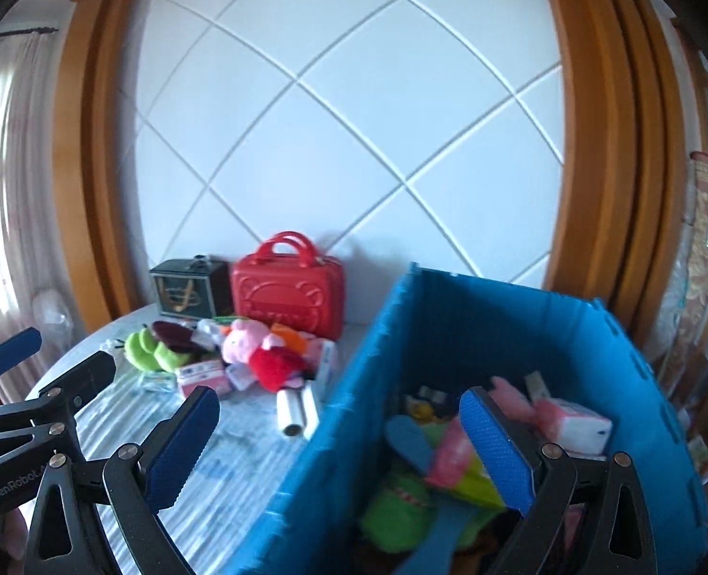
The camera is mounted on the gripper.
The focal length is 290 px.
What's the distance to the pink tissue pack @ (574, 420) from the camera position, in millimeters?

Maybe 261 mm.

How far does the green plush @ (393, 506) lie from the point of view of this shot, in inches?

I'd say 10.1 in.

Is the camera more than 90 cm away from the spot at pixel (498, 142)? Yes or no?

no

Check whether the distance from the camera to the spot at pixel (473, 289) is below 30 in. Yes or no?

yes

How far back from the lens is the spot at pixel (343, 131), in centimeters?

70.1 cm from the camera.

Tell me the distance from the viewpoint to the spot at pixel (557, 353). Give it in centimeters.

It's 48.9 cm away.

